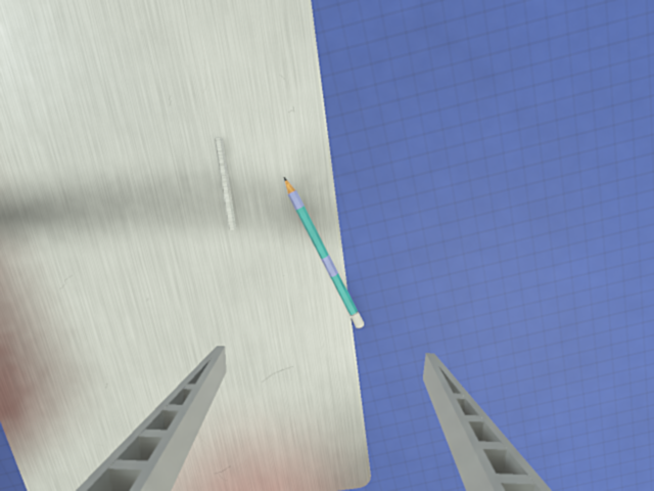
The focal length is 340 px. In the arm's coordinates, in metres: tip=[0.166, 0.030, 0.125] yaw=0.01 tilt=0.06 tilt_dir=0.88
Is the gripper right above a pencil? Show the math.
Pencil: at (323, 255)
Where the gripper would land: (321, 262)
Gap right in the image ≈ 0.001 m
Gap up in the image ≈ 0.008 m
Image right, in the arm's axes = (cos(yaw), sin(yaw)) = (cos(0.01), sin(0.01)) = (1.000, 0.010)
Image up, in the arm's axes = (-sin(yaw), cos(yaw)) = (-0.010, 1.000)
Move = gap right × image right + gap up × image up = 0.001 × (1.000, 0.010) + 0.008 × (-0.010, 1.000) = (0.001, 0.008) m
Target = tip + move = (0.166, 0.030) + (0.001, 0.008) = (0.167, 0.038) m
Distance to move = √(0.001² + 0.008²) = 0.008 m
Lined up (within 0.02 m)? 0.008 < 0.02, so yes
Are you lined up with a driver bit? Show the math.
Driver bit: at (225, 183)
Where the gripper would land: (321, 262)
Gap right in the image ≈ -0.073 m
Gap up in the image ≈ 0.061 m
Image right, in the arm's axes = (cos(yaw), sin(yaw)) = (cos(0.01), sin(0.01)) = (1.000, 0.010)
Image up, in the arm's axes = (-sin(yaw), cos(yaw)) = (-0.010, 1.000)
Move = gap right × image right + gap up × image up = -0.073 × (1.000, 0.010) + 0.061 × (-0.010, 1.000) = (-0.074, 0.060) m
Target = tip + move = (0.166, 0.030) + (-0.074, 0.060) = (0.092, 0.090) m
Distance to move = √((-0.074)² + 0.060²) = 0.095 m
Lined up (within 0.02 m)? 0.095 ≥ 0.02, so no
